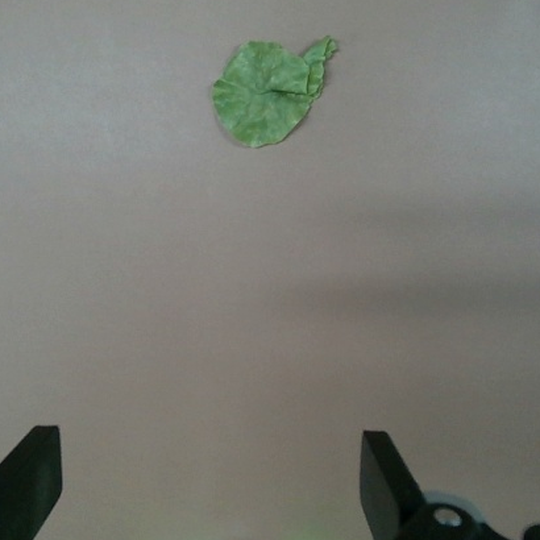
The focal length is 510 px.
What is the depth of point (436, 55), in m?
0.57
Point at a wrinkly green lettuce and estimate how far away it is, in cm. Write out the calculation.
Position in the image: (268, 88)
Edge pixels: (235, 55), (309, 106)
Apparent span = √((309 − 235)² + (106 − 55)²) = 90 px
Physical span ≈ 10.1 cm
Distance = focal length × physical span / apparent span = 510 × 10.1 / 90 = 57.2 cm
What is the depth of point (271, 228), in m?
0.61
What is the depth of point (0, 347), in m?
0.65
